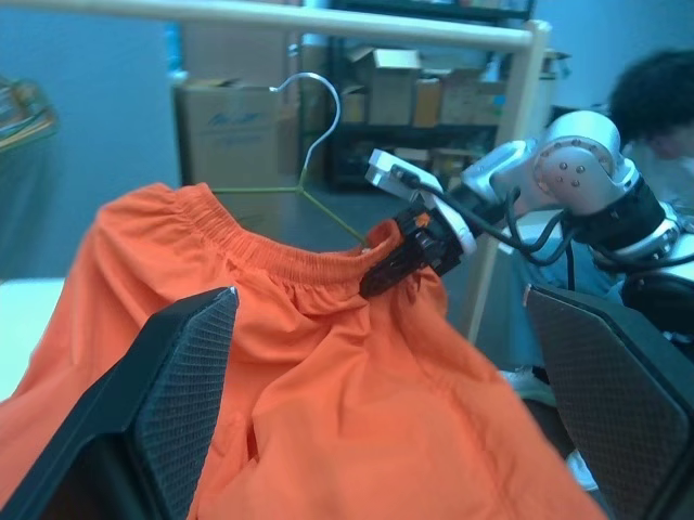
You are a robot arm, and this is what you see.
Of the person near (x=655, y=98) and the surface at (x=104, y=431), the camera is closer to the surface at (x=104, y=431).
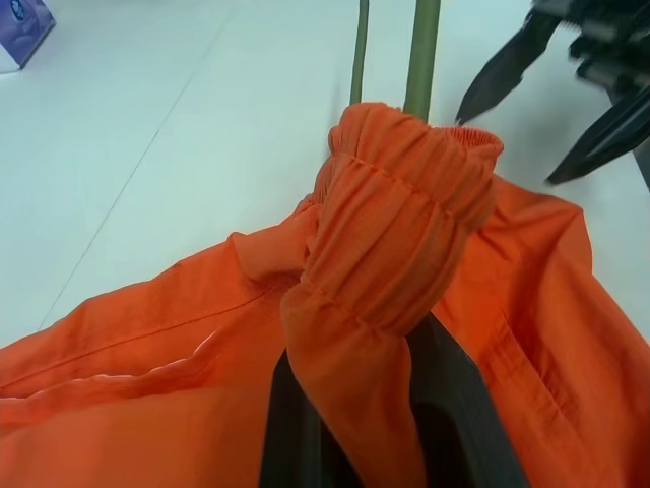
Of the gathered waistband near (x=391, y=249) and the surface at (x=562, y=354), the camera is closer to the gathered waistband near (x=391, y=249).
